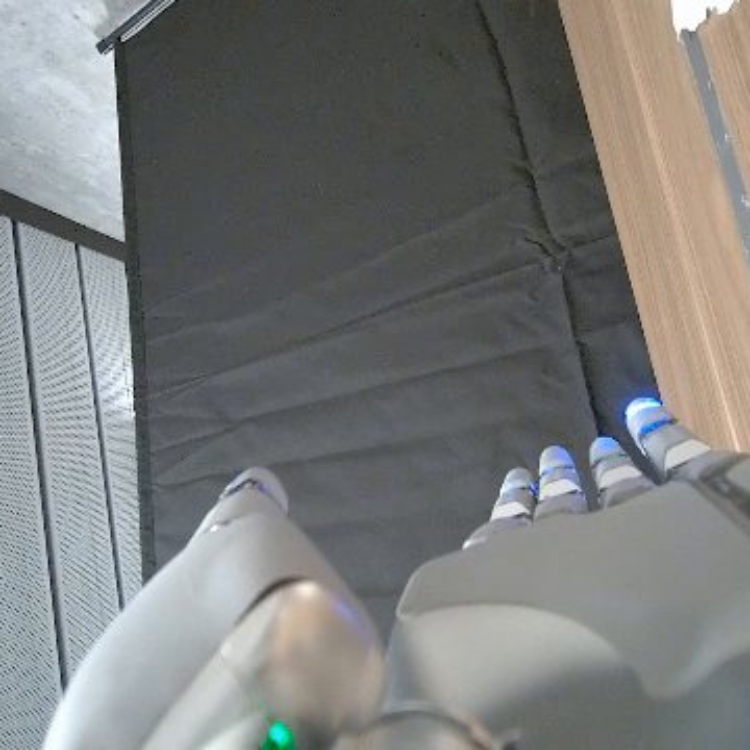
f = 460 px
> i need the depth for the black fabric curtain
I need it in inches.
28.0 inches, roughly.
